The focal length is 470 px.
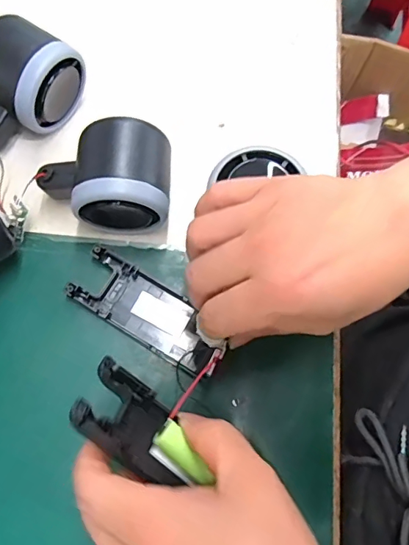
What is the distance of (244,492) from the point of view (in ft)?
0.621

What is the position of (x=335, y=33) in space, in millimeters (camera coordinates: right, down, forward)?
(98, -181, 368)

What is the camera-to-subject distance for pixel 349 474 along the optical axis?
30.5 cm

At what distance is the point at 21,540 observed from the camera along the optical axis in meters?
0.260

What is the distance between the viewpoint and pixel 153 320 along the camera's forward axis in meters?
0.292

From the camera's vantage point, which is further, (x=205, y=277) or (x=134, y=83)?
(x=134, y=83)

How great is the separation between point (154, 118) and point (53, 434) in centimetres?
26.3

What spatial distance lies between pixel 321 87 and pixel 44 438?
12.49 inches

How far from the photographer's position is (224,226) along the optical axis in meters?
0.227

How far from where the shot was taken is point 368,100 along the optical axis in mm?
859

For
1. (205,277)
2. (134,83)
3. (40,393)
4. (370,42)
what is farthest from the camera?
(370,42)

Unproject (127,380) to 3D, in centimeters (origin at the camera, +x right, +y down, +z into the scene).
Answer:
(-3.9, 5.4, 23.0)

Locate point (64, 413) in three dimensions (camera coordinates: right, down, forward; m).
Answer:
(-0.088, 0.087, 0.285)

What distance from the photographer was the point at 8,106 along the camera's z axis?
29.4cm

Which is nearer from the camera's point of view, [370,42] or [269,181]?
[269,181]

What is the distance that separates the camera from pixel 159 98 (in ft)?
1.311

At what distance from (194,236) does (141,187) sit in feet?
0.165

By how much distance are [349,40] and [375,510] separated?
0.716 m

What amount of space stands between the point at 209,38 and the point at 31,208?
21.5 cm

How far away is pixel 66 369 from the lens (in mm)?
291

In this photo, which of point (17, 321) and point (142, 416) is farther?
point (17, 321)

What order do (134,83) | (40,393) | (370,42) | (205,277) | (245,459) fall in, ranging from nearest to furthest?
(245,459) < (205,277) < (40,393) < (134,83) < (370,42)

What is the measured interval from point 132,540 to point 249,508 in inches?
1.83
